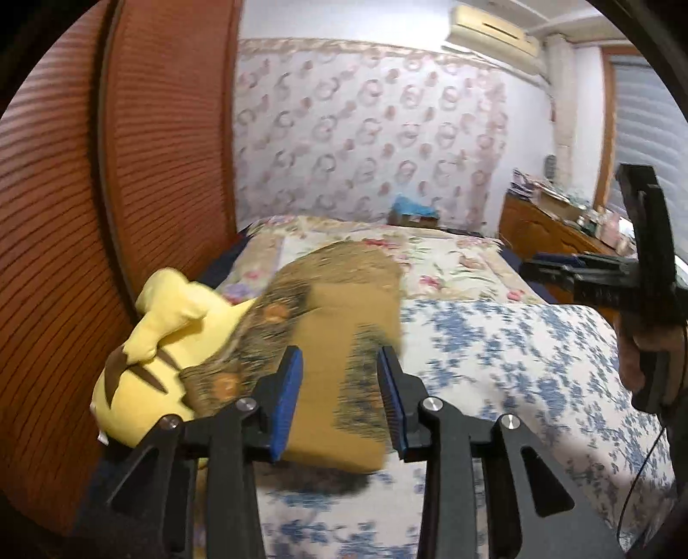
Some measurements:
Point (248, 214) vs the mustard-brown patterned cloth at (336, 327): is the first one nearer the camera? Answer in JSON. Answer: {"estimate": false}
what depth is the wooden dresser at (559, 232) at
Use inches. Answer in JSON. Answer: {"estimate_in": 52.1}
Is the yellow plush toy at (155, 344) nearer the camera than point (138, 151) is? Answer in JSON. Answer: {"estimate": true}
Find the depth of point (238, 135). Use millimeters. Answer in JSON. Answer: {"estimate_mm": 1741}
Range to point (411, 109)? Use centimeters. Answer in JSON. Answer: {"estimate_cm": 165.1}
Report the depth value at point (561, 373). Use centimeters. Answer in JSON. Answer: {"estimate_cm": 25.4}
